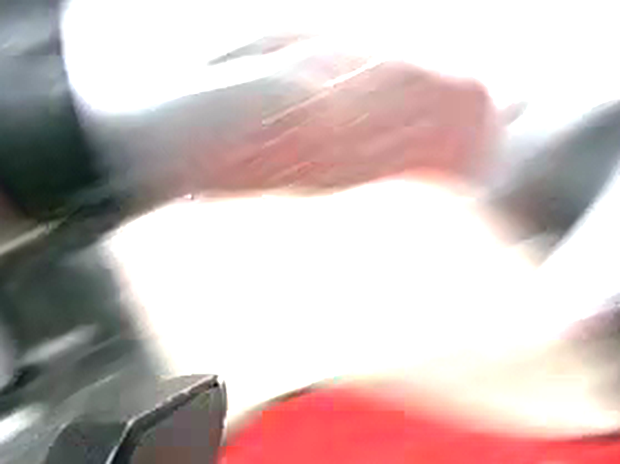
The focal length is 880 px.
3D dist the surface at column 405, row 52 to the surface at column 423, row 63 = 0.5 centimeters
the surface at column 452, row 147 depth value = 21.4 centimeters
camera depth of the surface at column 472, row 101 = 20.6 centimeters
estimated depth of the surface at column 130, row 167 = 22.3 centimeters
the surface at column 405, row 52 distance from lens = 20.1 centimeters
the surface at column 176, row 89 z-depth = 20.9 centimeters
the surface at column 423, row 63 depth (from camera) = 20.2 centimeters
